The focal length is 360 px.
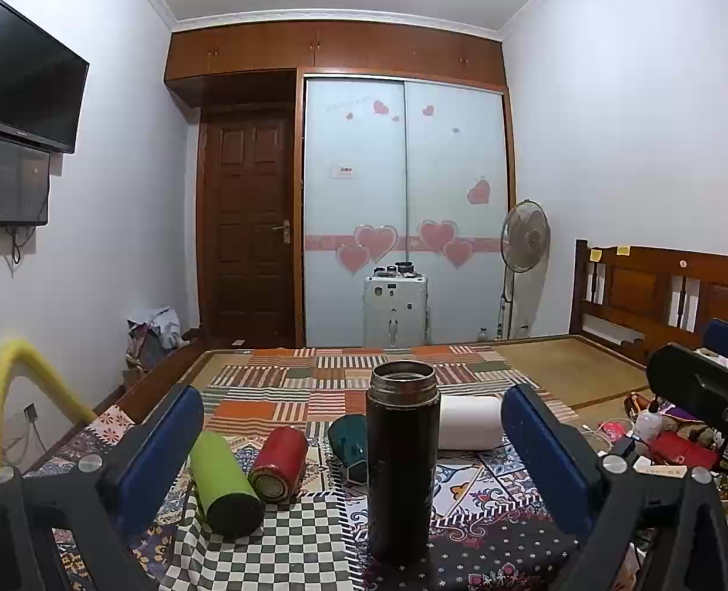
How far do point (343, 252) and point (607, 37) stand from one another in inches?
82.42

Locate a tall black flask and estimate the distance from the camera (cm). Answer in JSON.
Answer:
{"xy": [403, 458], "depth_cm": 26.8}

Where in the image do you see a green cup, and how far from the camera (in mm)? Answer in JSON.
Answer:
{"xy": [224, 484], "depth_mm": 328}

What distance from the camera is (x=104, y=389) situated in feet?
4.78

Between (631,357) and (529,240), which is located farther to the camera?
(529,240)

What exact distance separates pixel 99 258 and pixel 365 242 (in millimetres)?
1637

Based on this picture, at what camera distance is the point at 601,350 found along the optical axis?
57.62 inches

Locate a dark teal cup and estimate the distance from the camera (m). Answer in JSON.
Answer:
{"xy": [347, 437], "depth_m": 0.451}

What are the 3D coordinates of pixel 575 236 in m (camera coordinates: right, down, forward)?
(1.188, -0.319, 1.762)

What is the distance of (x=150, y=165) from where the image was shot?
200.3 centimetres

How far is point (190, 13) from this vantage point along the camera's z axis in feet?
5.81

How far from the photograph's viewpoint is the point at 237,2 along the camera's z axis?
1751mm

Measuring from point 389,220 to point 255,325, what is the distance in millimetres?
1438

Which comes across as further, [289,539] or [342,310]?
[342,310]

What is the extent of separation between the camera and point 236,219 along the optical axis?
2.81m

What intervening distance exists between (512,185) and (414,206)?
2.547ft

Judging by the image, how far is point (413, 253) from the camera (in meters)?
2.41

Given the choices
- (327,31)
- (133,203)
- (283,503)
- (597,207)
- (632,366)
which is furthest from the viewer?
(327,31)

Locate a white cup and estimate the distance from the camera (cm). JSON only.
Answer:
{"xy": [471, 422], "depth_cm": 47.5}

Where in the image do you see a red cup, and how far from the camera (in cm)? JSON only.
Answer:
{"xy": [280, 463], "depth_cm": 39.1}

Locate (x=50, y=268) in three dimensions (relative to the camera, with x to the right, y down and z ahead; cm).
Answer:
(-129.3, -9.9, 106.7)

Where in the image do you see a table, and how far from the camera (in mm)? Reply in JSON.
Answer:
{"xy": [265, 581], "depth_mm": 253}

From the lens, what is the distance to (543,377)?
121.6 centimetres
